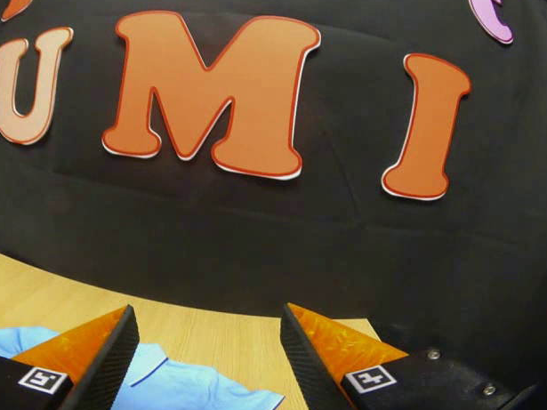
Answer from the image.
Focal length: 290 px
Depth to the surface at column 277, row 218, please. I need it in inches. It's roughly 19.7 inches from the lens.
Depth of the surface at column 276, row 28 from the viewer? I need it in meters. About 0.410 meters.
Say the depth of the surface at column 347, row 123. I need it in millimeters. 458 millimeters from the camera.
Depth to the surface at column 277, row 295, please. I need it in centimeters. Its depth is about 56.7 centimeters.
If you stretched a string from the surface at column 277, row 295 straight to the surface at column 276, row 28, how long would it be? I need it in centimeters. ~57.8 centimeters
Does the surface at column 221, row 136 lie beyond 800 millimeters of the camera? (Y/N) N.
